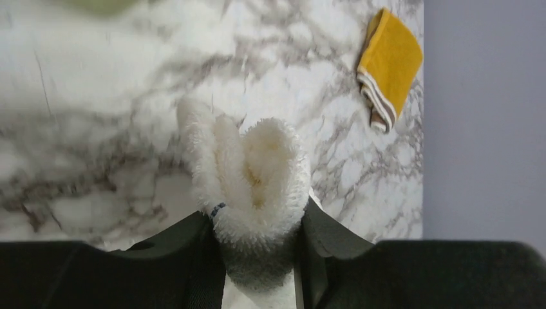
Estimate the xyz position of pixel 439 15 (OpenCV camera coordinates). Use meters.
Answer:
(0.400, -0.349, 0.673)

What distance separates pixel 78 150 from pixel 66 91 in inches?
1.37

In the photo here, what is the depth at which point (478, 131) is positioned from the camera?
2.128 ft

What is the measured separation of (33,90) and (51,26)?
3.7 centimetres

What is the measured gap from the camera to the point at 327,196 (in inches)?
14.61

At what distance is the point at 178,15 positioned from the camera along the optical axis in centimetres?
20.6

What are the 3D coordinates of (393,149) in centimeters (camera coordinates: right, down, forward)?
(22.8, -1.6, 54.0)

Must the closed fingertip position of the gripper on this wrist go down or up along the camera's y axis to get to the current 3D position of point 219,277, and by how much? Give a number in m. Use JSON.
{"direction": "down", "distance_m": 0.028}

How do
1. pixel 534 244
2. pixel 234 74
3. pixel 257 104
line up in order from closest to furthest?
pixel 234 74 → pixel 257 104 → pixel 534 244

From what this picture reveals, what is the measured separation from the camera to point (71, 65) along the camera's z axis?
0.159 meters

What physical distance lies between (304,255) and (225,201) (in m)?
0.039

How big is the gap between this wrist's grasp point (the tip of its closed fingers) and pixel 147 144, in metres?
0.097

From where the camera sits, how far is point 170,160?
0.678ft

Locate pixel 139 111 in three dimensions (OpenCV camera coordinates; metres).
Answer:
(-0.092, -0.031, 0.189)

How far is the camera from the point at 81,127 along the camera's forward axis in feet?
0.540

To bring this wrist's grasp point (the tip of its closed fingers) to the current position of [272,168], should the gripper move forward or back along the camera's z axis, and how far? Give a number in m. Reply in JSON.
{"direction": "back", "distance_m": 0.031}

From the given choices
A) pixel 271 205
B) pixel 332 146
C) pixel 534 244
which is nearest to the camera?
pixel 271 205

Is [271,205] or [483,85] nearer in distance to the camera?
[271,205]

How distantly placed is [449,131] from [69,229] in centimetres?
76.9

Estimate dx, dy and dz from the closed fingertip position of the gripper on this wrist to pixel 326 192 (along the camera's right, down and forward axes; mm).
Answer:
(74, 26, 218)

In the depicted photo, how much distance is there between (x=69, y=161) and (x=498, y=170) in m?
0.789

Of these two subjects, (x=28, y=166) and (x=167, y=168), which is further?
(x=167, y=168)

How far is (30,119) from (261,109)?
0.573 ft

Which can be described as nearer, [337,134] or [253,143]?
[253,143]

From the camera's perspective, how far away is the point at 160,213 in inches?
7.97

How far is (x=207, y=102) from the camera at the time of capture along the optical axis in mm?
228

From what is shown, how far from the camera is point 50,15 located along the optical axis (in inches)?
5.96
